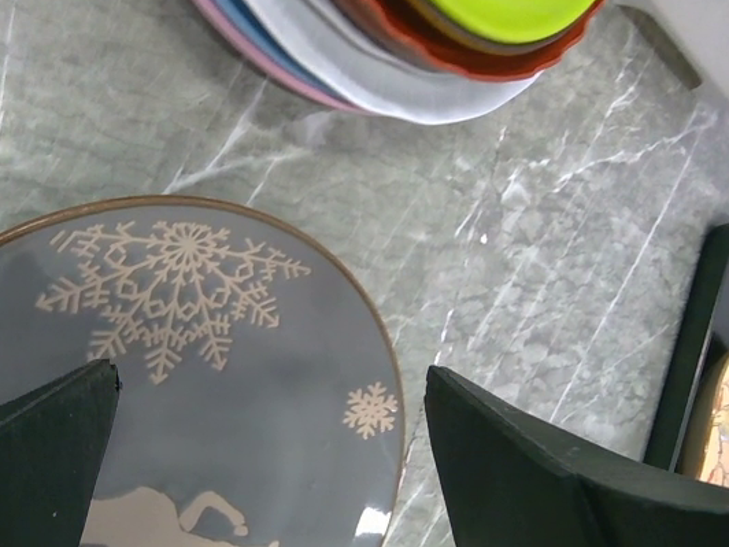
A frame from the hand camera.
Query: teleop check: sideways distance from claw to the grey plate at pixel x=225, y=432? In millimetres, please.
Result: left: 20 millimetres
Query: What distance along the pointing axis separates the jaws from the grey plate at pixel x=225, y=432? In millimetres, please.
Result: approx. 16 millimetres
